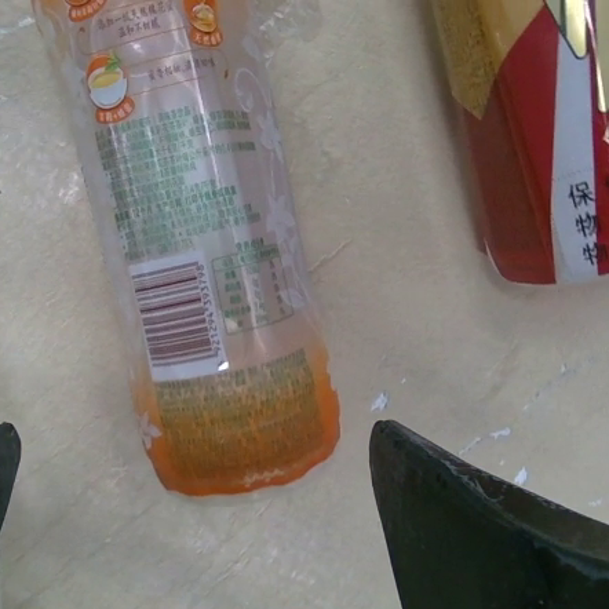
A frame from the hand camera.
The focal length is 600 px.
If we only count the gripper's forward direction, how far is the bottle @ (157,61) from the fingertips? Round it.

~7 cm

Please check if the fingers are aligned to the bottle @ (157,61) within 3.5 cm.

no

